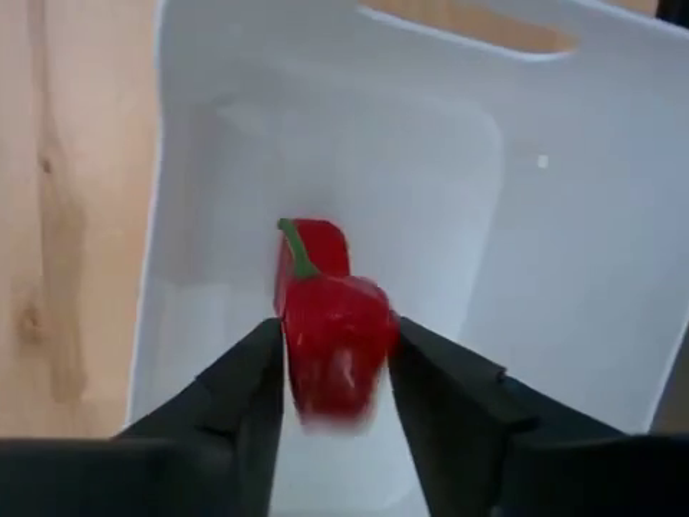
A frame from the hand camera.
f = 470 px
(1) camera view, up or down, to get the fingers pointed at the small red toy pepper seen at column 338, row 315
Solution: up
